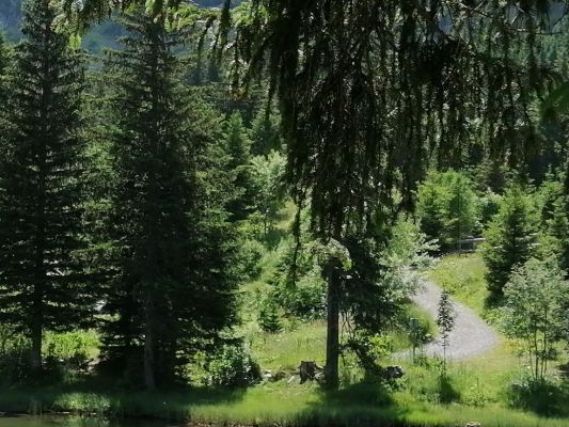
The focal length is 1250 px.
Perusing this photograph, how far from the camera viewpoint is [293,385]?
3476 cm

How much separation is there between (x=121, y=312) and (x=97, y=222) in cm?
330

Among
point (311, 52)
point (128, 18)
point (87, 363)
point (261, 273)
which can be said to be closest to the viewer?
point (311, 52)

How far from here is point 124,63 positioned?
34.2 meters

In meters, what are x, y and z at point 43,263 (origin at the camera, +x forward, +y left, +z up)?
(36.79, 7.18, -1.49)

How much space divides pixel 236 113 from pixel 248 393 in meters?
38.3

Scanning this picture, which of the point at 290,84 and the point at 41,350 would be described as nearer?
the point at 290,84

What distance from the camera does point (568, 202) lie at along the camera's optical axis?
267 inches

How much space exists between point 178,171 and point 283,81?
2684 cm

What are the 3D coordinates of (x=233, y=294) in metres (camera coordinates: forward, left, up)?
(35.25, 1.46, -2.26)

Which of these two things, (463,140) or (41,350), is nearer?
(463,140)

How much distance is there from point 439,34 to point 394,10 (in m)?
0.26

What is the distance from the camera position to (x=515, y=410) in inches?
1243

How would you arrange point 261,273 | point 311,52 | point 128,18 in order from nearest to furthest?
1. point 311,52
2. point 128,18
3. point 261,273

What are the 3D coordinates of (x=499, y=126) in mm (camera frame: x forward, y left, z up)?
(7026, -1135, 470)

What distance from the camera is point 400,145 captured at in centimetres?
671

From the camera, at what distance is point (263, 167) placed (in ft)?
217

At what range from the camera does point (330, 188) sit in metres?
6.78

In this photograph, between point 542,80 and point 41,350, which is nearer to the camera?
point 542,80

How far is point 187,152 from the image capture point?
109 ft

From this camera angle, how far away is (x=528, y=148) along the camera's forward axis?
7.05 meters

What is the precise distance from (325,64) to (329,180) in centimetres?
66

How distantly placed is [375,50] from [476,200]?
228ft
